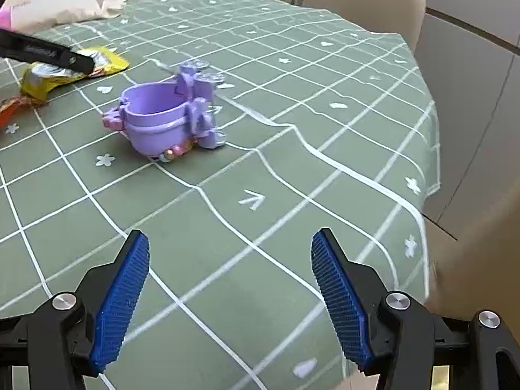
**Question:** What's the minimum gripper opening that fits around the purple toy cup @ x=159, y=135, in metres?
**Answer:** About 0.040 metres.

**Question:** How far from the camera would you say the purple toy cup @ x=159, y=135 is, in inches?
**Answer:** Close to 8.0 inches.

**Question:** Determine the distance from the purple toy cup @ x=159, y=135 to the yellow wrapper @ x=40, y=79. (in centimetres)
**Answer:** They're about 17.2 centimetres apart.

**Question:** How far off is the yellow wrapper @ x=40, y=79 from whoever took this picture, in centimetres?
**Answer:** 27.9 centimetres, roughly.

